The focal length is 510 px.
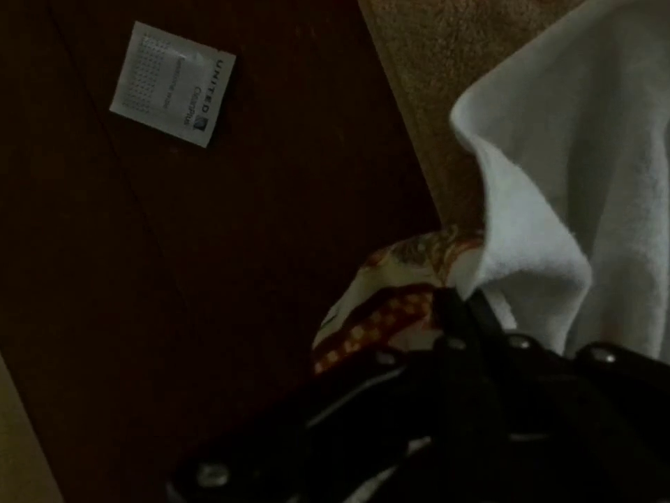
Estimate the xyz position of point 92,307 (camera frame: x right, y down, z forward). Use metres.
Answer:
(-0.178, 0.041, 0.390)

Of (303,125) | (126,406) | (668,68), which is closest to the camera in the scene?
(668,68)

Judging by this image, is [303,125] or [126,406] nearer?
[303,125]

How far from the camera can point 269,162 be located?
0.343 m

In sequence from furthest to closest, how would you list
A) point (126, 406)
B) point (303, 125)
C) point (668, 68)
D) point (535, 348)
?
point (126, 406) > point (303, 125) > point (668, 68) > point (535, 348)

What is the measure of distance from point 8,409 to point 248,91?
0.306 metres

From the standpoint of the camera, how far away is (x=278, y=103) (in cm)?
33.8

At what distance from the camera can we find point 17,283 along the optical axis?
0.406 m

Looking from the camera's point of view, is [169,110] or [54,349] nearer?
[169,110]

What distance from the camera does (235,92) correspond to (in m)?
0.346

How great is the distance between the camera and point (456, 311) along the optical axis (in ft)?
0.481

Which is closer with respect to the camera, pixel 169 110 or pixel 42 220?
pixel 169 110

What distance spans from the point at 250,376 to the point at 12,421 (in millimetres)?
200

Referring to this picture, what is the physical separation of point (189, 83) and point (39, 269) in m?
0.183

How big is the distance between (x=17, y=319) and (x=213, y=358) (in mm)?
164

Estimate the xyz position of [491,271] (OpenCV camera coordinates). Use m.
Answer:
(0.048, 0.006, 0.154)

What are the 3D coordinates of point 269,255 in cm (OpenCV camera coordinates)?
(-4.4, 0.3, 34.9)

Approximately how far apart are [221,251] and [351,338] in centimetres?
19.0

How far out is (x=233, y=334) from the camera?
36.1cm

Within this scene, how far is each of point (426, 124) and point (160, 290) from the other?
218 millimetres

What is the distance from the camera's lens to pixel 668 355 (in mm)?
230

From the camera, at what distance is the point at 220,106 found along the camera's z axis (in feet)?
1.135

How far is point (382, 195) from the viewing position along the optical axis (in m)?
0.324
